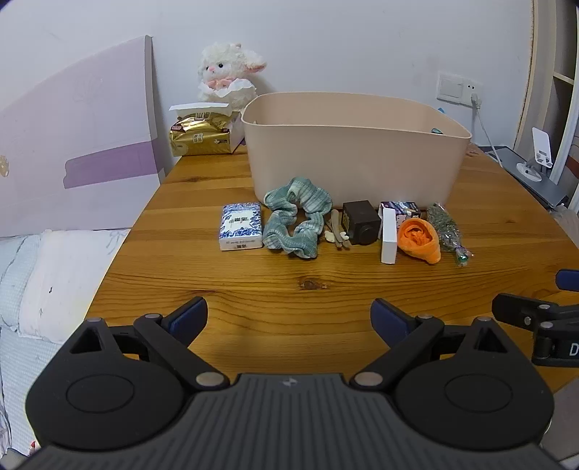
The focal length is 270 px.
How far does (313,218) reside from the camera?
0.301 m

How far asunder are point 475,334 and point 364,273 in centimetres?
20.1

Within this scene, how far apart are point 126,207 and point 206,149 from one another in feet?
1.320

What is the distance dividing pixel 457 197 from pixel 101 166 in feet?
2.902

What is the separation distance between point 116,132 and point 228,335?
0.674 m

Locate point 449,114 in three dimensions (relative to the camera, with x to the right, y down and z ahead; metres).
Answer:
(0.494, -0.384, 0.681)

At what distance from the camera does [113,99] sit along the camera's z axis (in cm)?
54.5

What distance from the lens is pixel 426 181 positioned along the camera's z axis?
1.015ft

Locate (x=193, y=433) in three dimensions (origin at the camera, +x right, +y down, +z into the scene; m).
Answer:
(-0.019, 0.039, 0.041)

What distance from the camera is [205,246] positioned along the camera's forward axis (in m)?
0.313

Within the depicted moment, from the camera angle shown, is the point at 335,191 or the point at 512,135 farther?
the point at 512,135

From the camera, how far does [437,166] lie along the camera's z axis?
29.4cm

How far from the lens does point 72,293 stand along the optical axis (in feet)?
1.859

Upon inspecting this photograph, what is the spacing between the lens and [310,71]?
2.030 feet

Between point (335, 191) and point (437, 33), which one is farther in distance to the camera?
point (437, 33)

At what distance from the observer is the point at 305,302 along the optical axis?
0.820 feet

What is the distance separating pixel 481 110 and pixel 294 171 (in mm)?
793

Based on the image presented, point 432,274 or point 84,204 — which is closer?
point 432,274

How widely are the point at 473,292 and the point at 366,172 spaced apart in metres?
0.185

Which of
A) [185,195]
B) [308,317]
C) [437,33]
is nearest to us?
[308,317]

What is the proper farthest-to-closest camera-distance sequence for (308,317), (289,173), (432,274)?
(289,173) > (432,274) > (308,317)

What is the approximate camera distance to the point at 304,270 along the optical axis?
28.1cm

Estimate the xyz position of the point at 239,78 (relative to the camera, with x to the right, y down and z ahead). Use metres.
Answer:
(-0.120, -0.363, 0.538)
